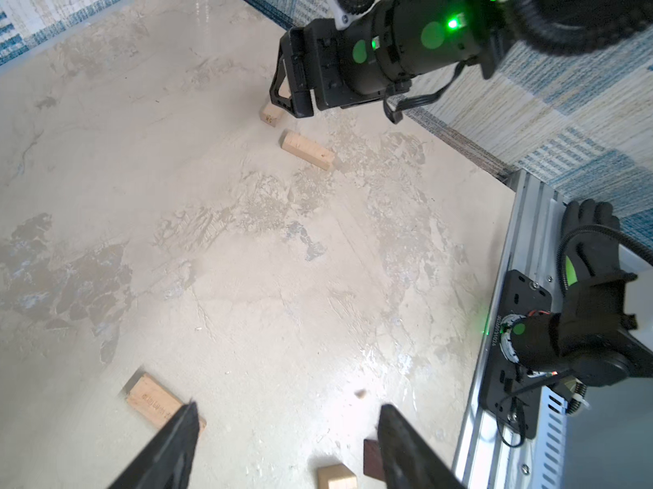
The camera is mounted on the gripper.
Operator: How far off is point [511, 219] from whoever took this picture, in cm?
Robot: 50.5cm
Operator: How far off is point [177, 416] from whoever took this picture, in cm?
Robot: 7.8cm
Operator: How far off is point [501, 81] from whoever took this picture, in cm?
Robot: 47.0cm
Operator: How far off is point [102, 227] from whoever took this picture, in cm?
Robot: 28.0cm
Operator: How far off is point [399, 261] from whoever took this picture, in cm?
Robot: 40.2cm
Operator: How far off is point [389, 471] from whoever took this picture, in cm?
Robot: 8.7cm
